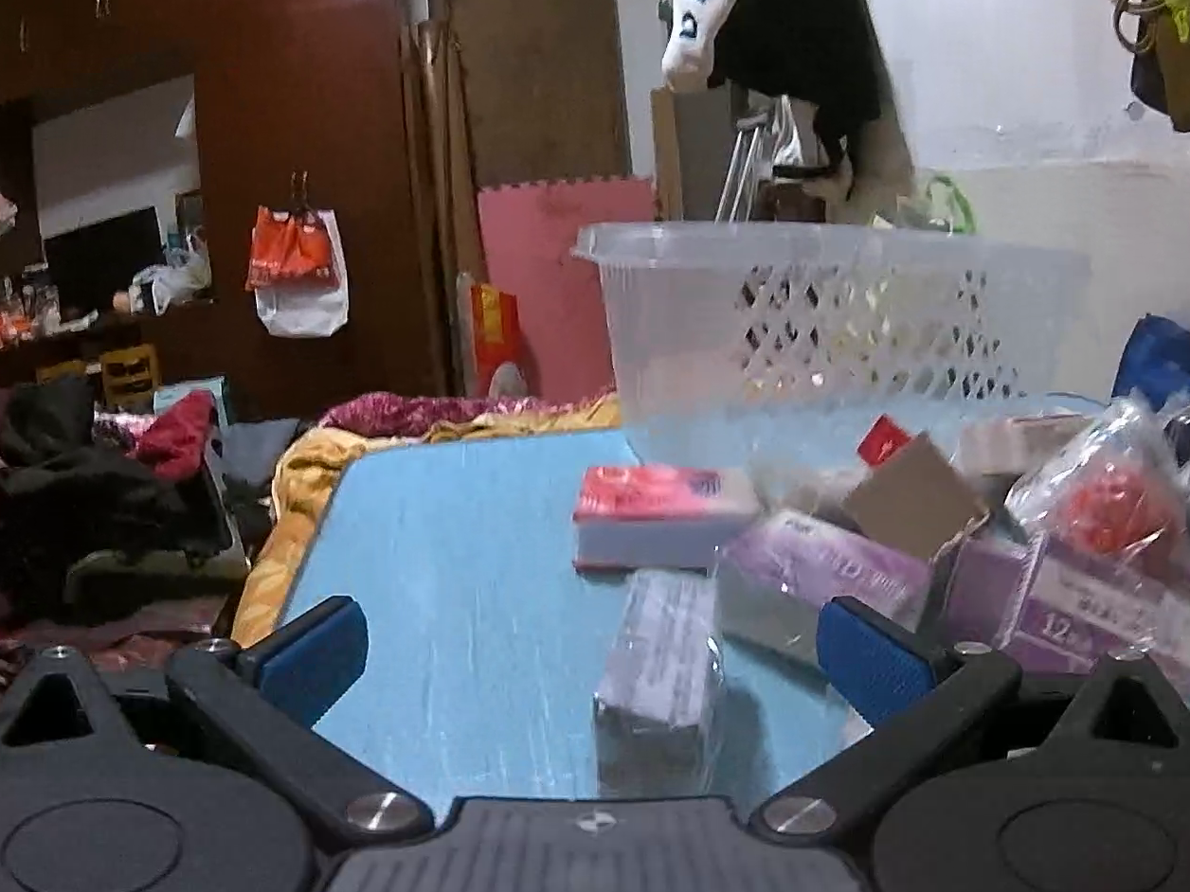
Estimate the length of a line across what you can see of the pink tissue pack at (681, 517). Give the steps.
Actual size ≈ 7.1 cm
Edge pixels: (573, 519), (756, 516)
Size in the image = √((756 - 573)² + (519 - 516)²) = 183 px
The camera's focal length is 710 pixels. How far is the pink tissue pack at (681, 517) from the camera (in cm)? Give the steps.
Distance from the camera = focal length · actual size / size in the image = 710 · 7.1 / 183 = 27.5 cm
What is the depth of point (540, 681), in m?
0.214
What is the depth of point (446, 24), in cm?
247.0
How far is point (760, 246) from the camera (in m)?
0.279
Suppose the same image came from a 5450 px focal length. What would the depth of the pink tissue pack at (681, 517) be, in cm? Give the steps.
Distance from the camera = focal length · actual size / size in the image = 5450 · 7.1 / 183 = 211.4 cm
